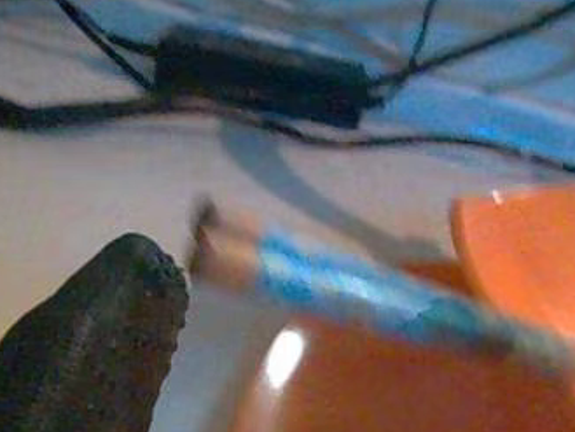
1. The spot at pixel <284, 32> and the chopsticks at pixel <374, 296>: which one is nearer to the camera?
chopsticks at pixel <374, 296>
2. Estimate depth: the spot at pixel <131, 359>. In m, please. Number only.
0.085
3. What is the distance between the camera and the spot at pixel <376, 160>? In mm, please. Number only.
414
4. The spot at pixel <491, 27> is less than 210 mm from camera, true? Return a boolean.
false
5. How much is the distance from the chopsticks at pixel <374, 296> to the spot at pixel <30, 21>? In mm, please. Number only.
438
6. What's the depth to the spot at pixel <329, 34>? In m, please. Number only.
0.474
